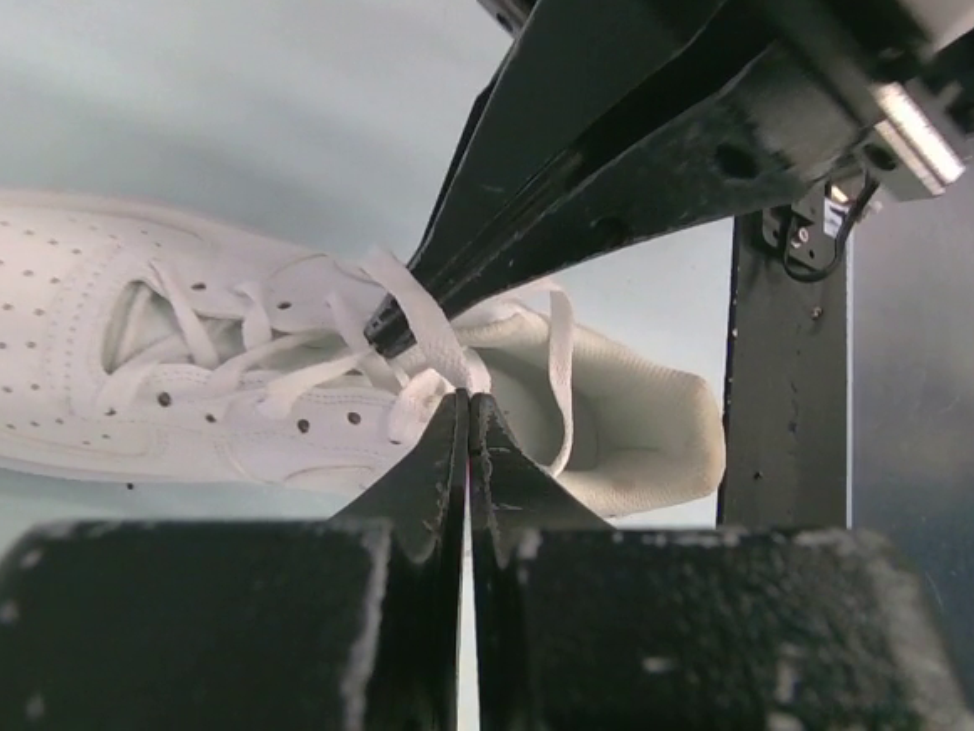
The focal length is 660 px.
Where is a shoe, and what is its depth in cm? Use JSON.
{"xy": [124, 341], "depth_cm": 18.0}
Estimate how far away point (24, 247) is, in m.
0.182
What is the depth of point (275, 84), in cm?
29.0
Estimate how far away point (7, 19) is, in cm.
24.1
